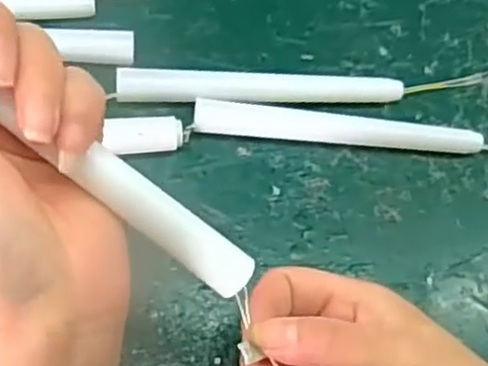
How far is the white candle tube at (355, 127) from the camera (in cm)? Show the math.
Edge pixels: (193, 116), (484, 143)
True size ~ 15.3 cm
Apparent size = sqrt((484 - 193)**2 + (143 - 116)**2) = 292 px
Focal length ~ 700 px
Depth = focal length * true size / apparent size = 700 * 15.3 / 292 = 36.7 cm
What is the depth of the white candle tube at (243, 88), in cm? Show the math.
Edge pixels: (116, 84), (405, 88)
True size ~ 15.2 cm
Apparent size = sqrt((405 - 116)**2 + (88 - 84)**2) = 289 px
Depth = focal length * true size / apparent size = 700 * 15.2 / 289 = 36.8 cm
